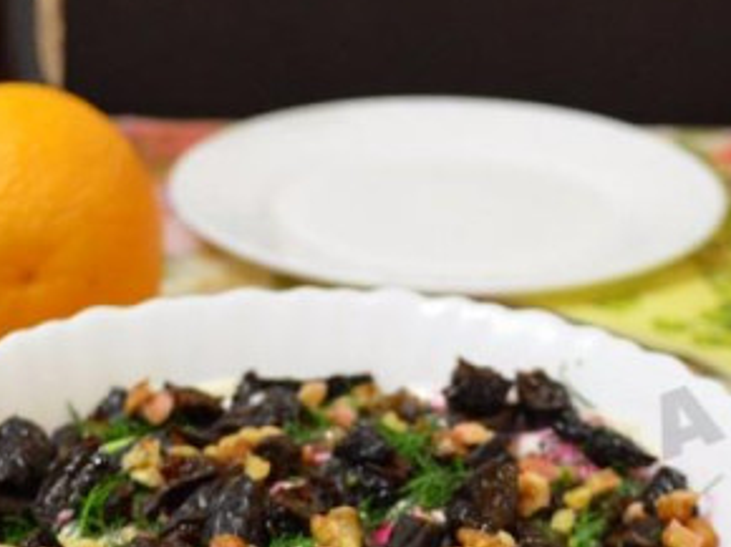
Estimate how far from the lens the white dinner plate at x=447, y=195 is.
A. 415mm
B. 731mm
B
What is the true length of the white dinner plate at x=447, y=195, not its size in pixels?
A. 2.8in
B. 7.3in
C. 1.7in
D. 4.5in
B
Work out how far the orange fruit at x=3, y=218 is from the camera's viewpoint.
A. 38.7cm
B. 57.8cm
B
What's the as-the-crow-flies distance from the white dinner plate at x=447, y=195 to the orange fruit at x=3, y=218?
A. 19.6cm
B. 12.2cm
A
